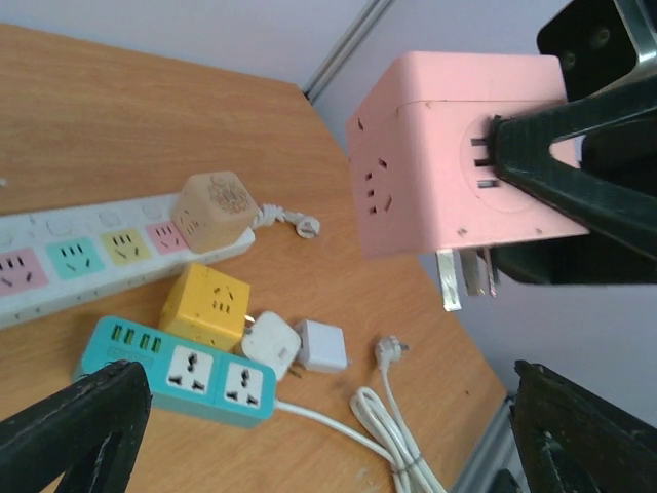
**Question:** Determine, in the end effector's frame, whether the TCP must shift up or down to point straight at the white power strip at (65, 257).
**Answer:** down

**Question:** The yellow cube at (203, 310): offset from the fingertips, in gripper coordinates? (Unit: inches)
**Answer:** left: 4.1 inches, down: 4.8 inches, forward: 7.9 inches

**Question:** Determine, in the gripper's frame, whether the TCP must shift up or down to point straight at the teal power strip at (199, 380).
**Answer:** down

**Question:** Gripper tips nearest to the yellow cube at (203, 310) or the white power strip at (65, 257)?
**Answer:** the yellow cube

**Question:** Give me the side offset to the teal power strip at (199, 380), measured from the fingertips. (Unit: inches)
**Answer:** left: 4.2 inches

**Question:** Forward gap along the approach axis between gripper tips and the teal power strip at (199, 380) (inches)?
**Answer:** about 6.7 inches

